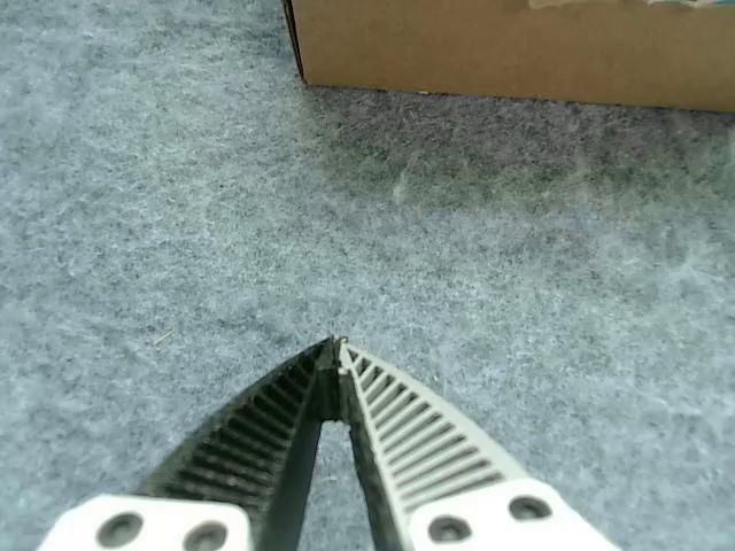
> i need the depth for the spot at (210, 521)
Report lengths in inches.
Roughly 2.9 in
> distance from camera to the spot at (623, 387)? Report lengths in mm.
Roughly 148 mm
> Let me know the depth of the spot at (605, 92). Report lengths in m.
Roughly 0.162 m
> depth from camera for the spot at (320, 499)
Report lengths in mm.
Roughly 140 mm
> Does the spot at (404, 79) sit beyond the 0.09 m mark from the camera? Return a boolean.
True
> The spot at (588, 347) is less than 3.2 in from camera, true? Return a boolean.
False
